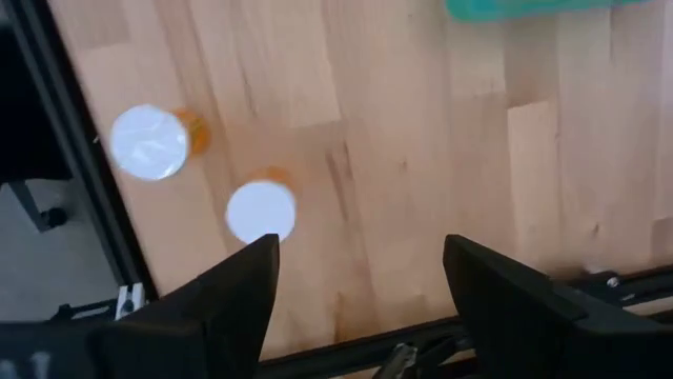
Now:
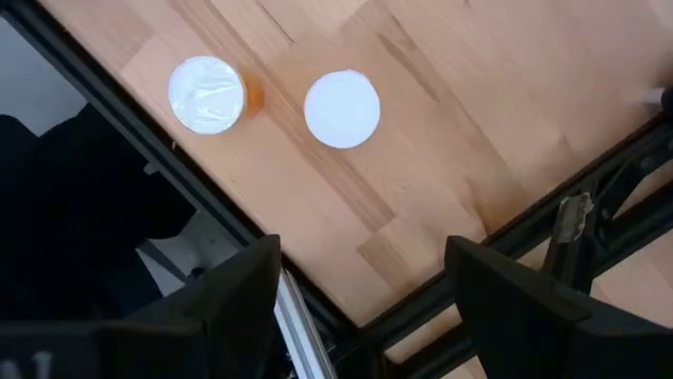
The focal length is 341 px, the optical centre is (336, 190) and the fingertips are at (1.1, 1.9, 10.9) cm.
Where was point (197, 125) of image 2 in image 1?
[128, 162]
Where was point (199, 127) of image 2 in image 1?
[129, 166]
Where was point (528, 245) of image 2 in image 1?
[360, 366]
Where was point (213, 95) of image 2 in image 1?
[156, 149]
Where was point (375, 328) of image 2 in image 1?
out of view
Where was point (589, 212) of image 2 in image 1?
[408, 366]
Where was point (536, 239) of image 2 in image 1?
[369, 364]
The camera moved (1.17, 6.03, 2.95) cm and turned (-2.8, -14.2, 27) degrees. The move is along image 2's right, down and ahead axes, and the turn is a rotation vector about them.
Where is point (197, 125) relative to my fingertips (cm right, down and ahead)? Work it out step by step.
Same point in image 1: (128, 162)
Lens distortion: small
Corrected for the turn = (128, 162) rotated by (2.8, 14.2, -27) degrees = (233, 218)
Disparity in y = 218 - 125 = 93 px
Pixels from centre = 218 - 190 = 28 px
Depth = (focal length * move down - pixels from centre * move ahead) / disparity = (341 * 6.03 - 28 * 2.95) / 93 = (2056.23 - 82.6) / 93 = 1973.63 / 93 = 21.2 cm
Right of the camera = (x - centre x) * depth / focal length = (197 - 336) * 21.2 / 341 = -8.6 cm
Down from the camera = (y - centre y) * depth / focal length = (125 - 190) * 21.2 / 341 = -4.0 cm
Offset = (right, down, depth) - fingertips = (-8.6, -4.0, 21.2) - (1.1, 1.9, 10.9) = (-9.7, -5.9, 10.3) cm
Between the fingers? no
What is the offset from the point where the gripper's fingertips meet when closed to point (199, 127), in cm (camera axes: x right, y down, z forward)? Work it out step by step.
Same point in image 1: (129, 166)
Lens distortion: small
Corrected for the turn = (129, 166) rotated by (2.8, 14.2, -27) degrees = (235, 221)
Disparity in y = 221 - 127 = 94 px
Pixels from centre = 221 - 190 = 31 px
Depth = (focal length * move down - pixels from centre * move ahead) / disparity = (341 * 6.03 - 31 * 2.95) / 94 = (2056.23 - 91.45) / 94 = 1964.78 / 94 = 20.9 cm
Right of the camera = (x - centre x) * depth / focal length = (199 - 336) * 20.9 / 341 = -8.4 cm
Down from the camera = (y - centre y) * depth / focal length = (127 - 190) * 20.9 / 341 = -3.9 cm
Offset = (right, down, depth) - fingertips = (-8.4, -3.9, 20.9) - (1.1, 1.9, 10.9) = (-9.5, -5.8, 10.0) cm
Between the fingers? no
